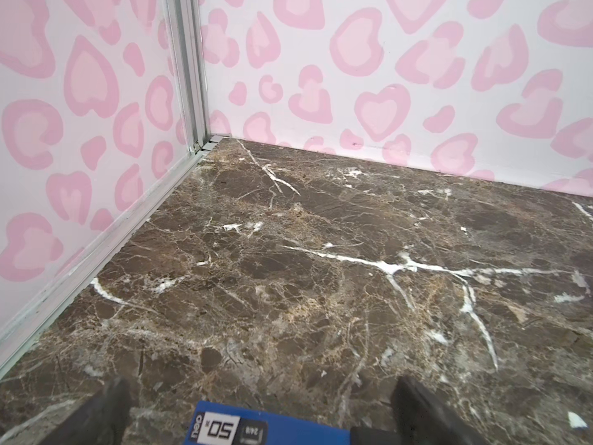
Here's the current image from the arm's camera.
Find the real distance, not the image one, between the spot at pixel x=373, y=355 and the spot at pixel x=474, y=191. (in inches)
10.9 in
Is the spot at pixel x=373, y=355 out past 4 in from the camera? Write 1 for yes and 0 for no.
1
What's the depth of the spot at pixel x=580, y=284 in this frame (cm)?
28.8 cm
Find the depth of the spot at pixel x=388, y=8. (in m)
0.365 m
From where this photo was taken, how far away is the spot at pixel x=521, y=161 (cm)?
43.3 cm
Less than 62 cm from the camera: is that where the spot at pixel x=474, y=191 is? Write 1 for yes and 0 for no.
1
